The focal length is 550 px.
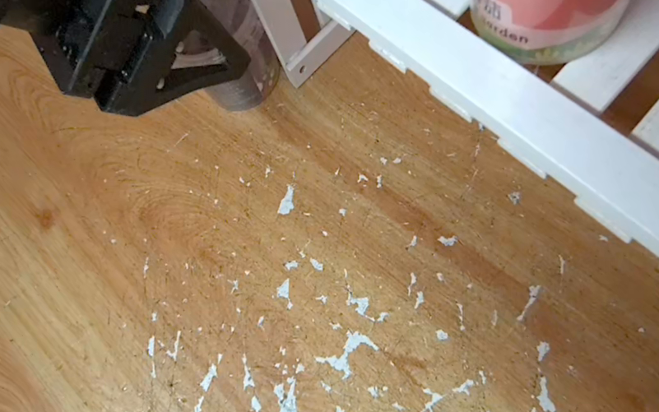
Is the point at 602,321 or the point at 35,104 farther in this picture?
the point at 35,104

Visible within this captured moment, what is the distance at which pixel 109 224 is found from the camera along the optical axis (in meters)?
0.37

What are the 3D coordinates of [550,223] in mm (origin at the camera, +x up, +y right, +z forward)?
(-9, 124, 307)

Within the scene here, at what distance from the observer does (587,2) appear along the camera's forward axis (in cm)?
16.2

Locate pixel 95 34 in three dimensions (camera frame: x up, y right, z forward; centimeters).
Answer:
(7.5, -10.9, 26.0)

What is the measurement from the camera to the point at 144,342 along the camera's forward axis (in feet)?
1.11

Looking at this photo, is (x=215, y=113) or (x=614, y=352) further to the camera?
(x=215, y=113)

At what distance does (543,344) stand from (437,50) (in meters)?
0.17

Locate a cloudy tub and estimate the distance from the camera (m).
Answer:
[249, 11], 0.329 m

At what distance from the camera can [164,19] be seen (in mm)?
274

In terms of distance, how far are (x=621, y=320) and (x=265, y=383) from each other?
19.2 centimetres

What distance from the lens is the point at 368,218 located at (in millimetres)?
333

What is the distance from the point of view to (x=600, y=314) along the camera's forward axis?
0.28 meters

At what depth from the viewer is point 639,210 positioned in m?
0.16

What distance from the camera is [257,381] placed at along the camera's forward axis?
1.030ft

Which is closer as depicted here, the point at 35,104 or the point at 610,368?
the point at 610,368

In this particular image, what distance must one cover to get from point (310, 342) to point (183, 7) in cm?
17.9

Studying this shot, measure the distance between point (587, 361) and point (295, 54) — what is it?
23.9 centimetres
